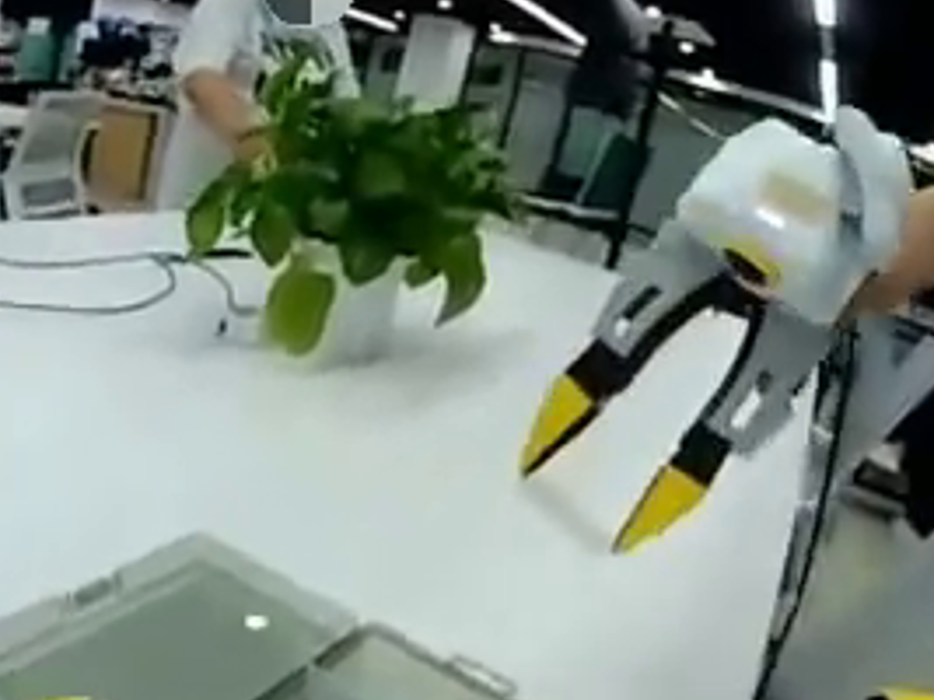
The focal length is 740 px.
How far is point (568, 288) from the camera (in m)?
1.497
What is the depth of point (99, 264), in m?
0.887
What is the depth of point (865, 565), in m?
2.209
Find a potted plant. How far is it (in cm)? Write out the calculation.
Location: (365, 197)
Opposite edges: (298, 356), (390, 103)
Apparent size = √((390 − 298)² + (356 − 103)²) = 269 px
Physical size ≈ 27.2 cm
Depth = focal length × physical size ÷ apparent size = 740 × 27.2 ÷ 269 = 74.8 cm
